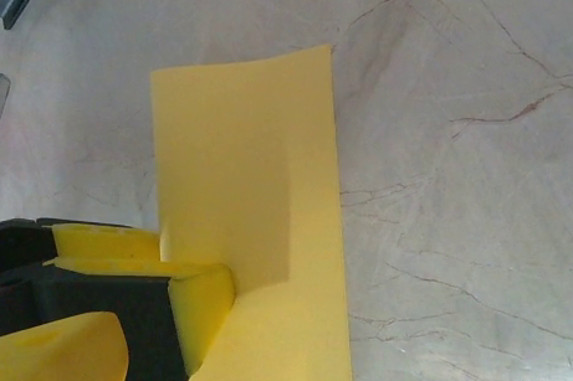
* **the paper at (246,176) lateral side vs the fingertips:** Left.
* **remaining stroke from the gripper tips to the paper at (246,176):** 10.3 centimeters.
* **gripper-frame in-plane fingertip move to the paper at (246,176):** Left by 4.7 centimeters and down by 2.2 centimeters.
